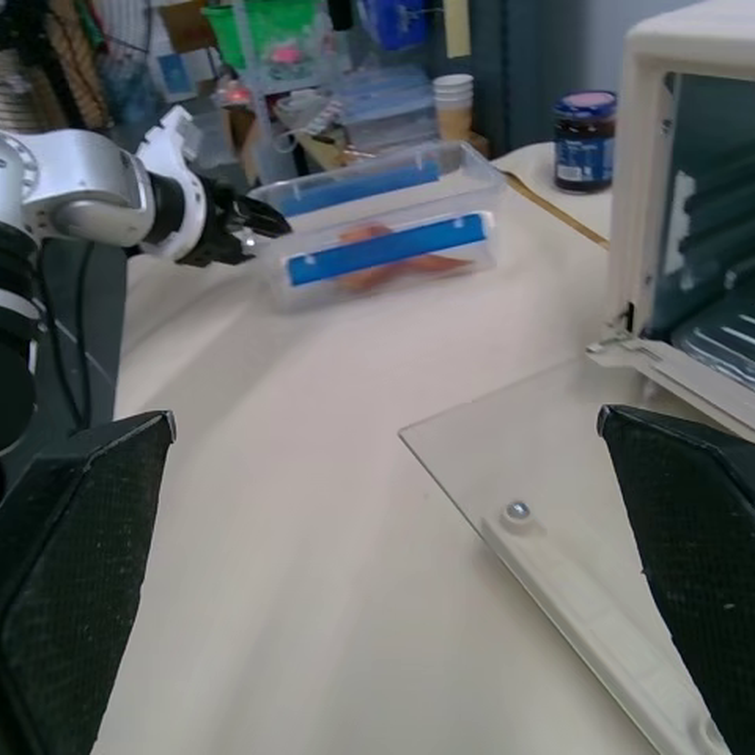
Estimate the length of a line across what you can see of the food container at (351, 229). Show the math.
Actual span ≈ 19.1 cm
Edge pixels: (254, 251), (498, 197)
Span in pixels = √((498 − 254)² + (251 − 197)²) = 250 px
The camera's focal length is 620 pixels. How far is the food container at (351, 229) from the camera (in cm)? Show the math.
Distance = focal length × actual span / span in pixels = 620 × 19.1 / 250 = 47.4 cm
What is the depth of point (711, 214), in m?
0.313
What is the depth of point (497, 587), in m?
0.269
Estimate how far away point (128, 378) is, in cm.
45.9
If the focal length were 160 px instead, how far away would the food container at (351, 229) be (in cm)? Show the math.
Distance = focal length × actual span / span in pixels = 160 × 19.1 / 250 = 12.2 cm
